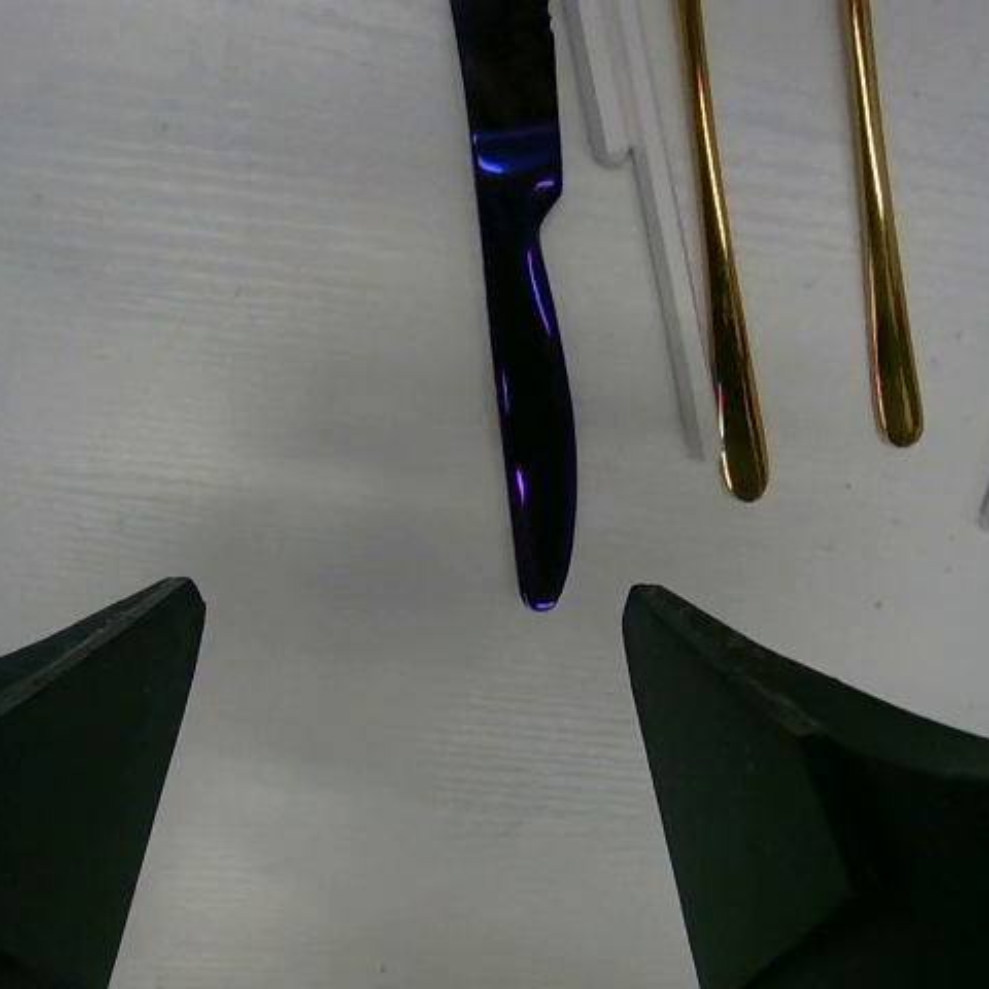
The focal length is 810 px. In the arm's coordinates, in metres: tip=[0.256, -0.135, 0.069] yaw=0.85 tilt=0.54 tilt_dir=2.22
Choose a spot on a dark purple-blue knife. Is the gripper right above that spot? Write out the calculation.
Dark purple-blue knife: at (505, 42)
Spot straight below the gripper: (395, 502)
Offset right in the image ≈ 0.023 m
Offset up in the image ≈ 0.099 m
Image right, in the arm's axes = (cos(yaw), sin(yaw)) = (cos(0.85), sin(0.85)) = (0.660, 0.751)
Image up, in the arm's axes = (-sin(yaw), cos(yaw)) = (-0.751, 0.660)
Move = offset right × image right + offset up × image up = 0.023 × (0.660, 0.751) + 0.099 × (-0.751, 0.660) = (-0.059, 0.083) m
New position = tip + move = (0.256, -0.135) + (-0.059, 0.083) = (0.197, -0.052) m
Distance to move = √((-0.059)² + 0.083²) = 0.102 m
Lined up (within 0.02 m)? 0.102 ≥ 0.02, so no
